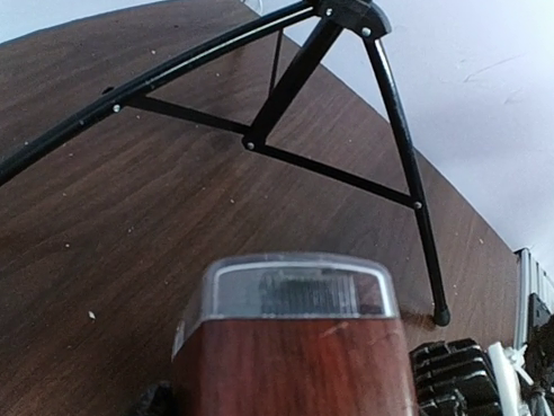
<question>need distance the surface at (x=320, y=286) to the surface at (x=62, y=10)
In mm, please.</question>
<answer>451</answer>
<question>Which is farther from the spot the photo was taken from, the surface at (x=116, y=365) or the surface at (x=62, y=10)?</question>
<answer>surface at (x=62, y=10)</answer>
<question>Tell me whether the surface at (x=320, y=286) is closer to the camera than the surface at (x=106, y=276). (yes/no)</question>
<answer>Yes.</answer>
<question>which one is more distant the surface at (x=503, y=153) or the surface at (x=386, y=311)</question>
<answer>surface at (x=503, y=153)</answer>
